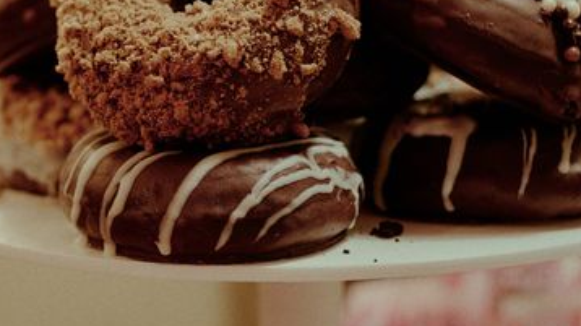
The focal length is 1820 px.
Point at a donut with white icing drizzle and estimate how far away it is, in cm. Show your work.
Pixel: (211, 198)
Endpoints: (62, 198), (357, 198)
Size in pixels = 357 - 62 = 295 px
Physical size: about 8.4 cm
Depth = focal length * physical size / size in pixels = 1820 * 8.4 / 295 = 51.8 cm
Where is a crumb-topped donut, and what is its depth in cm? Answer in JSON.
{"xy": [206, 17], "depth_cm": 52.3}
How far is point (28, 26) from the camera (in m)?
0.585
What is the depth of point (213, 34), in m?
0.517
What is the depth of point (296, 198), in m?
0.512
